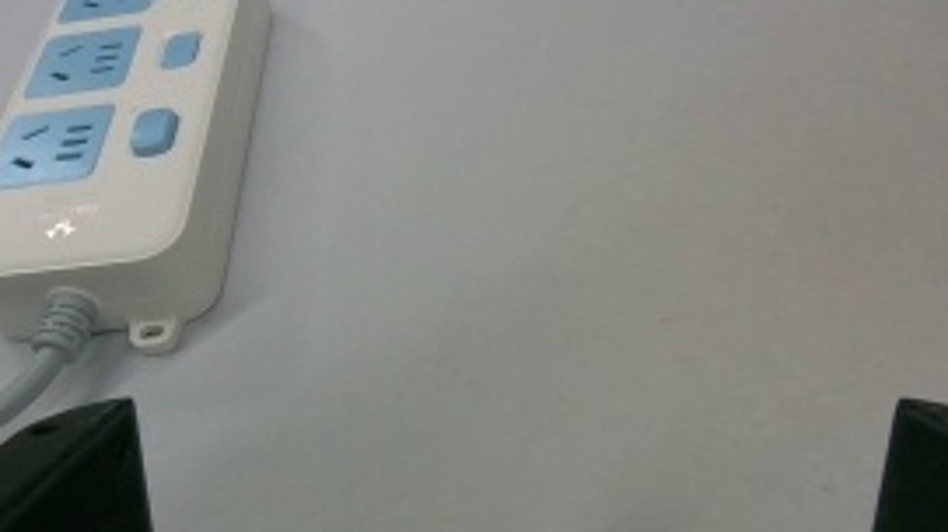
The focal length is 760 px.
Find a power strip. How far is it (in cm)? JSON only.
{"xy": [103, 194], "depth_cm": 20.9}
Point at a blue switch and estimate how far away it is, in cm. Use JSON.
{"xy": [155, 131], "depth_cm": 21.8}
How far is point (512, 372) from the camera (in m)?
0.196
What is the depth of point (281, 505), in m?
0.181
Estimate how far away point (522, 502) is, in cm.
17.5
